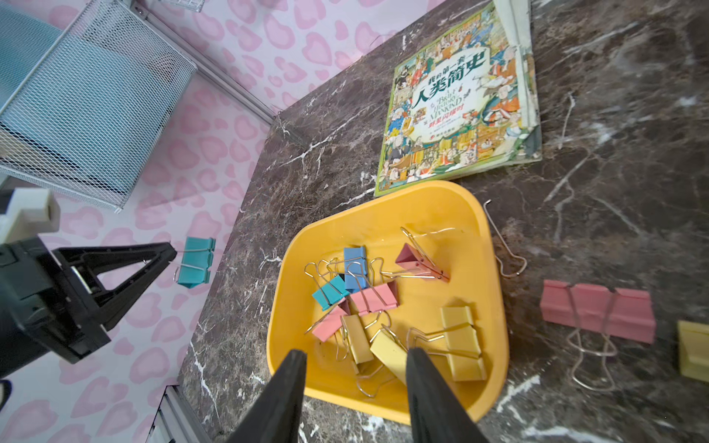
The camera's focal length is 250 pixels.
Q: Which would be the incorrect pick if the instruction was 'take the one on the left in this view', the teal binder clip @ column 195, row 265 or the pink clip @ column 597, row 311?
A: The pink clip
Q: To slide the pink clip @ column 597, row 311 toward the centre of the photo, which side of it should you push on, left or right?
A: Right
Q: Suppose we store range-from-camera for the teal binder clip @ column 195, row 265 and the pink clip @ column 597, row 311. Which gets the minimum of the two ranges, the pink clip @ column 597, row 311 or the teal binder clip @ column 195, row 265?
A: The pink clip
